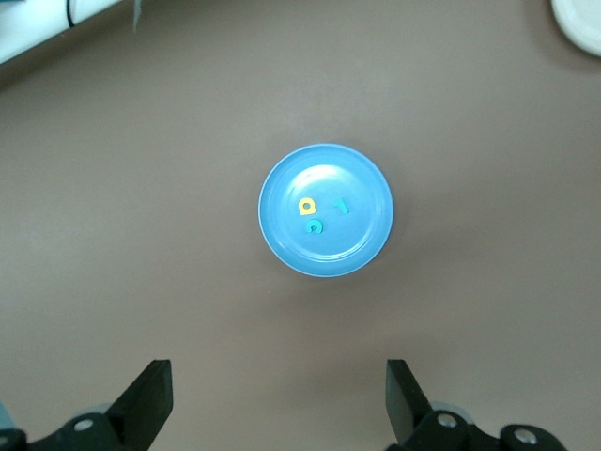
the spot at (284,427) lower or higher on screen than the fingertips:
lower
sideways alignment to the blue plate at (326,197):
4.4cm right
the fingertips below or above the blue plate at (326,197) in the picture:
below
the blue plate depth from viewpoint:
54.6cm
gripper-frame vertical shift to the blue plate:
7.6cm up
